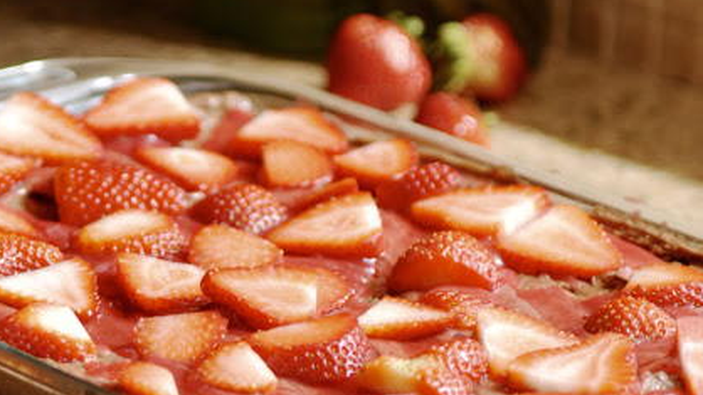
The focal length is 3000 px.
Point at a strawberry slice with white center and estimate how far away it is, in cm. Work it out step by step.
Pixel: (276, 293)
Edges: (202, 288), (348, 293)
Apparent span = √((348 − 202)² + (293 − 288)²) = 146 px
Physical span ≈ 4.0 cm
Depth = focal length × physical span / apparent span = 3000 × 4.0 / 146 = 82.2 cm
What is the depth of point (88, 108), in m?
0.99
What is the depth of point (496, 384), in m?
0.78
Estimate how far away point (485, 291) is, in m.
0.84
